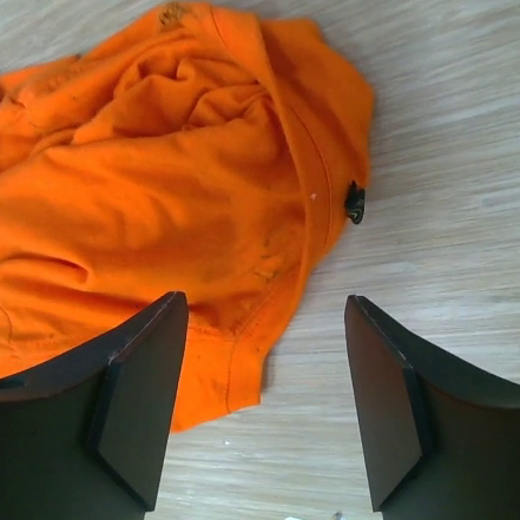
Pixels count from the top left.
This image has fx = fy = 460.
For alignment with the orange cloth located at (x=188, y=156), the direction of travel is left.
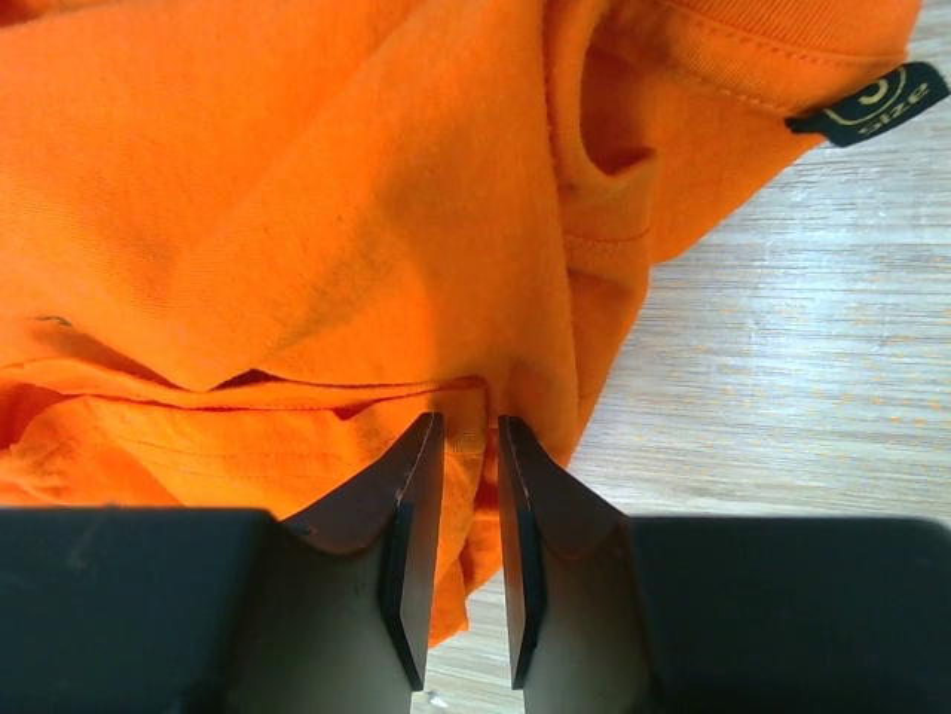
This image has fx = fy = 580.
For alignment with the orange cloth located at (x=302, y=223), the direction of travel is left.
